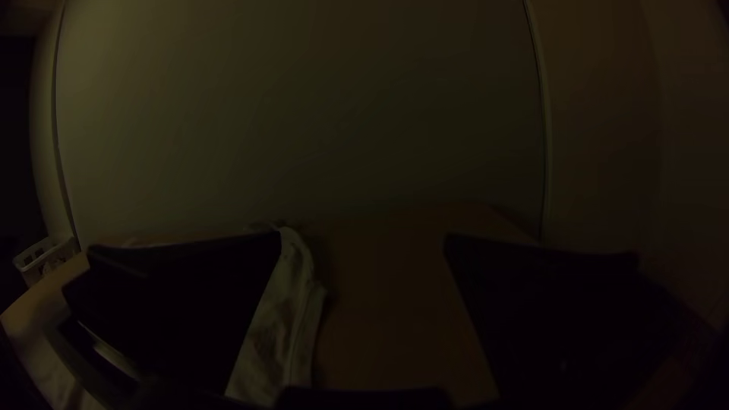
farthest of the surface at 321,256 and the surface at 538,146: surface at 538,146
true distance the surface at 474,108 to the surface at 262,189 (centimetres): 54
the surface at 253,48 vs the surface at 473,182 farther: surface at 473,182
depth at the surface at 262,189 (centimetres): 58
